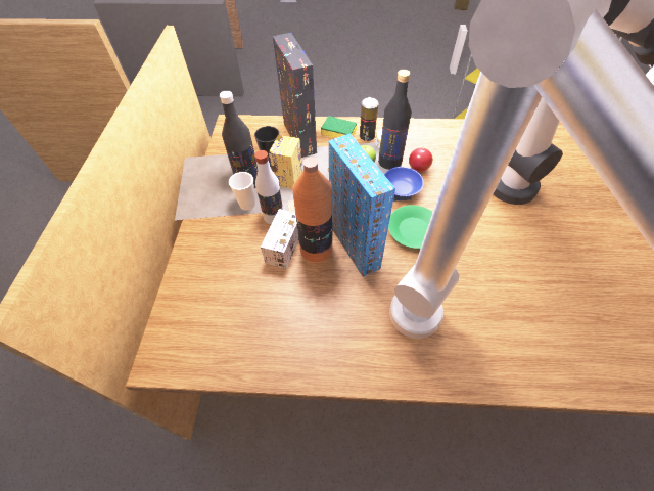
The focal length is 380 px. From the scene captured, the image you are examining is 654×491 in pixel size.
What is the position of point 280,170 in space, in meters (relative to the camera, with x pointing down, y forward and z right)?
(-0.218, 1.113, -0.135)

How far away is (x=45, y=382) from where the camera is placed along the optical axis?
1520 millimetres

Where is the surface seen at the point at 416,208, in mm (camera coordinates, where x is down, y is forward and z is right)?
(-106, 1095, 255)

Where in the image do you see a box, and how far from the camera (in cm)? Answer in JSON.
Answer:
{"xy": [281, 239], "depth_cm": 96.4}

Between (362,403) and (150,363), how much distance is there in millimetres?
859

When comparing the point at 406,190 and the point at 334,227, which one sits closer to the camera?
the point at 334,227

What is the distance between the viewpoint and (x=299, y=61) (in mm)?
1019

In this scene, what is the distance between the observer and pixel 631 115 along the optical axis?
0.328m

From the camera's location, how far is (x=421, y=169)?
3.832 feet

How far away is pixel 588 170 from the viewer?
1.193m

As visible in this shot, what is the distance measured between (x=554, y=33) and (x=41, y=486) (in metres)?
1.836

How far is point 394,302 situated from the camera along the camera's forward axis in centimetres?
90.6

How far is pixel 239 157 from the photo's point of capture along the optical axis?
3.472 feet

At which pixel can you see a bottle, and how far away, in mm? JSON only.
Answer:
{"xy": [237, 139], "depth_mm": 1014}

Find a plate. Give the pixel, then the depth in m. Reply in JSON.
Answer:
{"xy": [410, 224], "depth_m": 1.077}

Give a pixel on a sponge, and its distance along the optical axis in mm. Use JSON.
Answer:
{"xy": [337, 127], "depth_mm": 1284}

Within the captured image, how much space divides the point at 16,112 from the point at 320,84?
172.2 centimetres

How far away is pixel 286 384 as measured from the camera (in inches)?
32.91

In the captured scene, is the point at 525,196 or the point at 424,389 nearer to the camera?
the point at 424,389

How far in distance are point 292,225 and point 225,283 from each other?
22.8cm

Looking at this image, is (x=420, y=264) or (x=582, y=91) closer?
(x=582, y=91)
